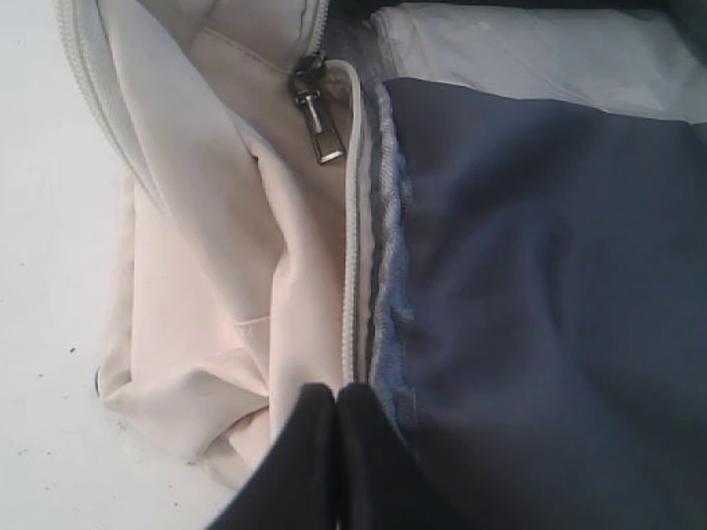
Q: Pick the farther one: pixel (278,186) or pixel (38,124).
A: Pixel (38,124).
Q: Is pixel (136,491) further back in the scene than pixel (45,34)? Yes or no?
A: No.
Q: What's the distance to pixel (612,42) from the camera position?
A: 41.3cm.
